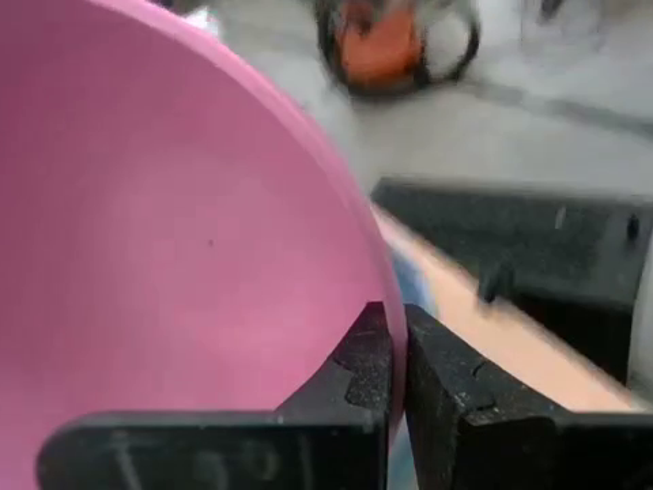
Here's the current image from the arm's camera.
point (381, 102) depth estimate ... 2551 mm
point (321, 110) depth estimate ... 2756 mm
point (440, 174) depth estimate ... 1942 mm
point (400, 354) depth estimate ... 87 mm
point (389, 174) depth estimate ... 2076 mm
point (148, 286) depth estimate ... 144 mm
